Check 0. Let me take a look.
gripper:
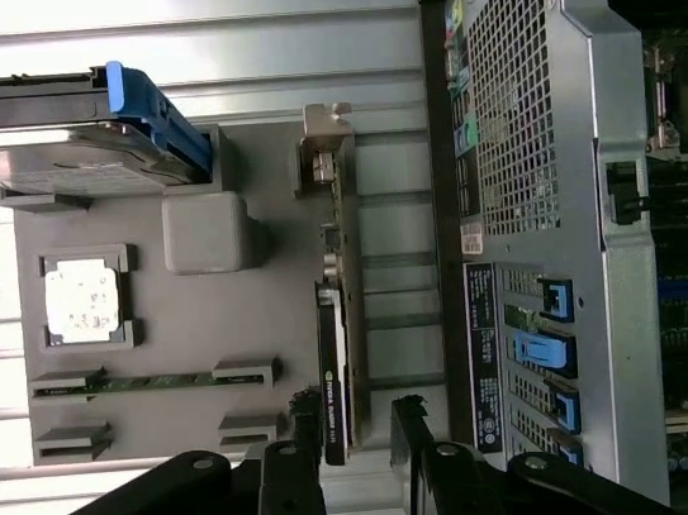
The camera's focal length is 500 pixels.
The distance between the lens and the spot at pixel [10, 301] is 31.3 centimetres.
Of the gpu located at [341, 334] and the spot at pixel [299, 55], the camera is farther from the spot at pixel [299, 55].
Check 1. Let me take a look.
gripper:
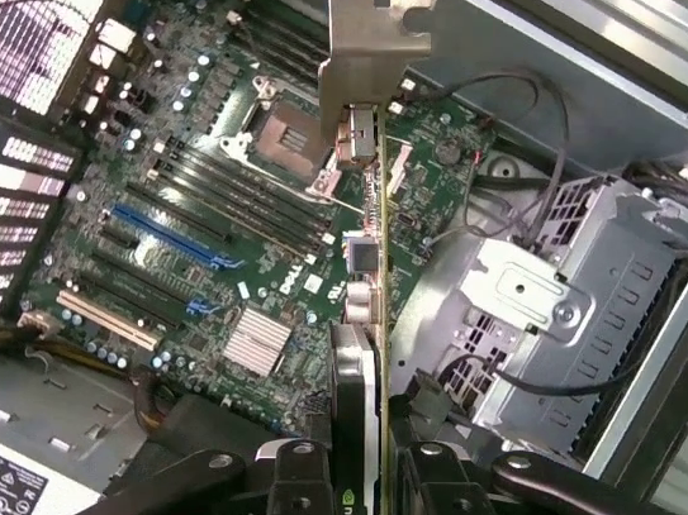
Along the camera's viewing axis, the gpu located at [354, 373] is 13.4 centimetres out.
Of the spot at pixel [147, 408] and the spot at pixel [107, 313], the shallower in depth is the spot at pixel [147, 408].
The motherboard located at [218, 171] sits 39.9 centimetres from the camera.
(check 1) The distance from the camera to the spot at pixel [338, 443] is 12.9 centimetres.
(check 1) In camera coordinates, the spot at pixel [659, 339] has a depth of 27.3 centimetres.
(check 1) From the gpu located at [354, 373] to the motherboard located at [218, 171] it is 30.2 centimetres.
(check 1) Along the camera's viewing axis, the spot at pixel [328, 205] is 40.5 centimetres out.
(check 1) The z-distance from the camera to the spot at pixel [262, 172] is 40.1 centimetres.
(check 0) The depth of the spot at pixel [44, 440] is 28.6 centimetres.
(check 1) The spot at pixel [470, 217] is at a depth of 42.4 centimetres.
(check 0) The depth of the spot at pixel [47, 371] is 30.6 centimetres.
